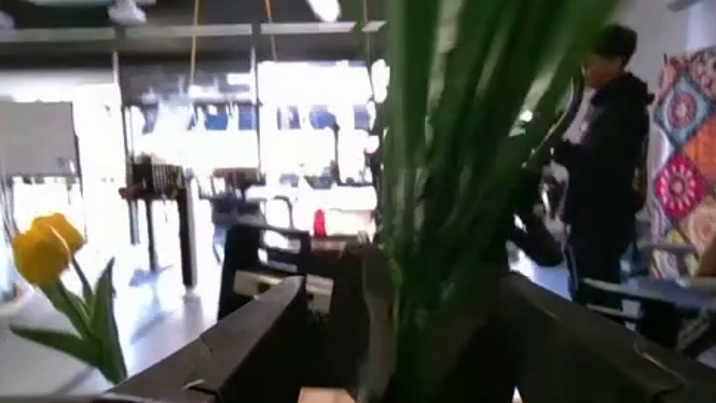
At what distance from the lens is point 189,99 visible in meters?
4.324

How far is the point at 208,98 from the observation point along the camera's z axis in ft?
14.015

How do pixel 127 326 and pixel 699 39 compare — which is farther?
pixel 699 39

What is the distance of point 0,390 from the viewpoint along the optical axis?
7.792 feet

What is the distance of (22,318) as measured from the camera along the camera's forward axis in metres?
3.348

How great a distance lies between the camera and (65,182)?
3.992m

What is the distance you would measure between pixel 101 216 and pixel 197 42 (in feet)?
5.848

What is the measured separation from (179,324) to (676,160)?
3382 mm

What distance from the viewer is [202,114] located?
4.201 metres

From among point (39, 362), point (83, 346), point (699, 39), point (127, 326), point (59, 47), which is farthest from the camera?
point (59, 47)

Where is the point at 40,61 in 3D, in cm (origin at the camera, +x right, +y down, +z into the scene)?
(-292.2, -129.0, 441.1)

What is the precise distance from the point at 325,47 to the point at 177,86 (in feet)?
4.512

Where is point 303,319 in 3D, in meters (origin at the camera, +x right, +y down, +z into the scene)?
(-0.011, 0.024, 0.097)

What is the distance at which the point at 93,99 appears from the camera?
438.0 cm

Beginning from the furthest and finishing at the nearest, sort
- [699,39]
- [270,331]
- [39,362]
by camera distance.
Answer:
1. [699,39]
2. [39,362]
3. [270,331]

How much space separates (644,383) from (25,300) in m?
4.559

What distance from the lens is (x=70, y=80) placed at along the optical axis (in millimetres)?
4407

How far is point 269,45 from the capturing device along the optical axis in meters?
4.282

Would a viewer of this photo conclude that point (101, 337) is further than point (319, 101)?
No

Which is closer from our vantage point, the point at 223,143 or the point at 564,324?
the point at 564,324

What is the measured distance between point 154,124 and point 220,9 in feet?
3.878

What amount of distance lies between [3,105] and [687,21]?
5459mm

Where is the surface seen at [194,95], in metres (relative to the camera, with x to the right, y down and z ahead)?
(-1.472, -0.952, 4.323)
